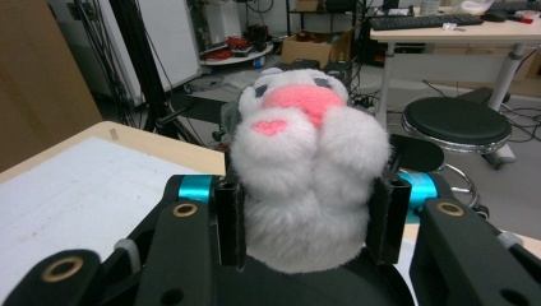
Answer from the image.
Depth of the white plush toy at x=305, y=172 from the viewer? Looks like 7.7 centimetres.
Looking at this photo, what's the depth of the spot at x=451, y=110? The depth is 95.7 centimetres.
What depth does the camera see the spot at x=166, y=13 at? I'd say 213.4 centimetres.
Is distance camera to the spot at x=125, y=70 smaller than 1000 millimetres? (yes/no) no
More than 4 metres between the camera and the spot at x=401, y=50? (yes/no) no
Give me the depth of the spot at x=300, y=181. 7.6 centimetres from the camera.
